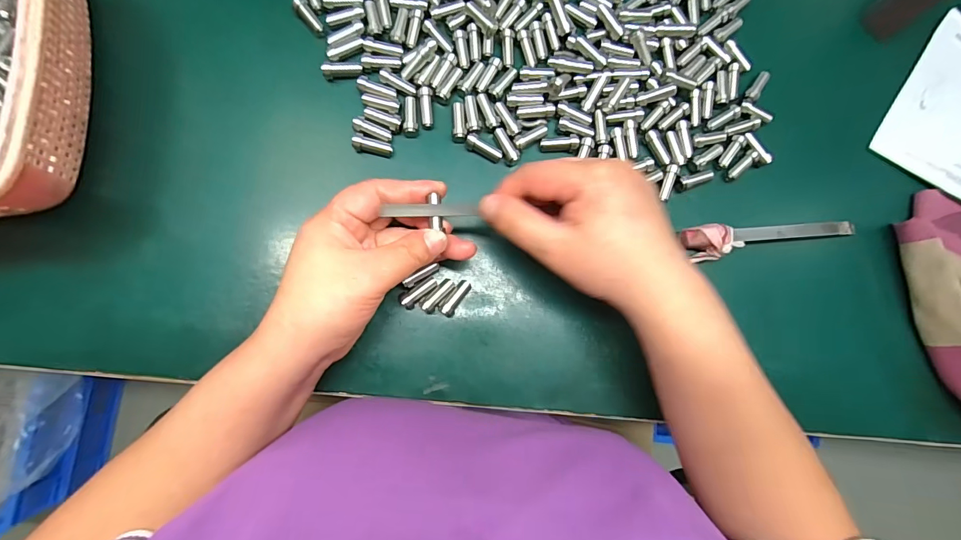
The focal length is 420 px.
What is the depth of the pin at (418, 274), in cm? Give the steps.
Edge pixels: (403, 285), (438, 263)
Physical size ≈ 2.8 cm
Size in the image = √((438 - 403)² + (285 - 263)²) = 41 px
Depth = focal length · physical size / size in the image = 420 · 2.8 / 41 = 28.7 cm
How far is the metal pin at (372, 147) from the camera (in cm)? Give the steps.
Edge pixels: (351, 140), (393, 153)
Physical size ≈ 3.0 cm
Size in the image = √((393 - 351)² + (153 - 140)²) = 44 px
Depth = focal length · physical size / size in the image = 420 · 3.0 / 44 = 28.6 cm
